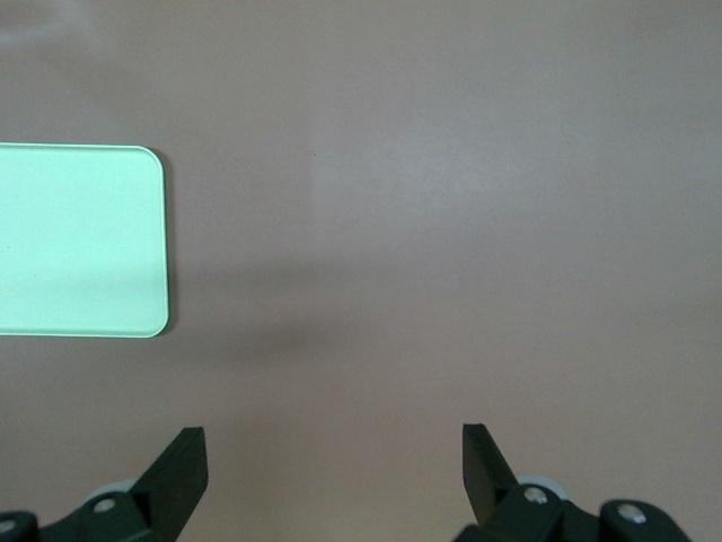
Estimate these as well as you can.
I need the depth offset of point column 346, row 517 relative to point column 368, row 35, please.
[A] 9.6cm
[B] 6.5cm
A

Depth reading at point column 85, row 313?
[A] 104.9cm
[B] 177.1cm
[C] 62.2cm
C

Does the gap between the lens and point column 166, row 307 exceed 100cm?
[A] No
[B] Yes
A

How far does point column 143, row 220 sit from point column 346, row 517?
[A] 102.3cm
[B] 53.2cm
B

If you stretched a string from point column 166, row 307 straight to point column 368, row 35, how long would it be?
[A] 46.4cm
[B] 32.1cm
A

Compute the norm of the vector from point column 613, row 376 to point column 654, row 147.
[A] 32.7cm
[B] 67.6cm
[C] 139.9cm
A

